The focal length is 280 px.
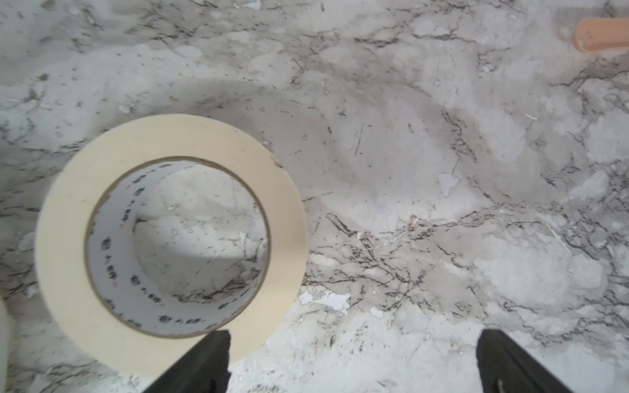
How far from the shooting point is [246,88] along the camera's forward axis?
0.170 metres

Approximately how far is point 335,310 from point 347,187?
0.242 ft

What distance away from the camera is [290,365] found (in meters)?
0.179

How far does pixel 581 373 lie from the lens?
198mm

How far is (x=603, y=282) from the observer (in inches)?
7.72

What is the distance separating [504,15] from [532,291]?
0.614ft

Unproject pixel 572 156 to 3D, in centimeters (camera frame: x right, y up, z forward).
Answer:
(19.5, 2.8, 19.0)

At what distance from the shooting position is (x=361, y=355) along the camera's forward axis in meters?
0.183

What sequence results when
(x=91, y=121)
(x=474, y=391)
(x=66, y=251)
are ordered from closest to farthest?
(x=66, y=251)
(x=91, y=121)
(x=474, y=391)

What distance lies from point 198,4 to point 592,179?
0.294 meters

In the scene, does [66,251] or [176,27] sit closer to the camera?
[66,251]

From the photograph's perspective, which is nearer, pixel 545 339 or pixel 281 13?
pixel 281 13

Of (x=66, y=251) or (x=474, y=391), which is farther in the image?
(x=474, y=391)

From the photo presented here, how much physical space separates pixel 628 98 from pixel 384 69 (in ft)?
0.664

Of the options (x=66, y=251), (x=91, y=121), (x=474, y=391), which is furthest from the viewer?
(x=474, y=391)

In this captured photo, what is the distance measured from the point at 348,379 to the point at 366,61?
0.629ft

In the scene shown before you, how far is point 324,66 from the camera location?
0.569ft

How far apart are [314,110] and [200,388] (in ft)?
0.454

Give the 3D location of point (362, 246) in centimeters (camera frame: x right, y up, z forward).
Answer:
(3.2, -3.0, 18.0)

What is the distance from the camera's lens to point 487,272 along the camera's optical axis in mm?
188

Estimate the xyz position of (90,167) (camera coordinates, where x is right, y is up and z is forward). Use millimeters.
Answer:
(-96, 12, 133)

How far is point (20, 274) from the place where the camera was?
0.165 m

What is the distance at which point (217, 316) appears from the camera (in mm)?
150
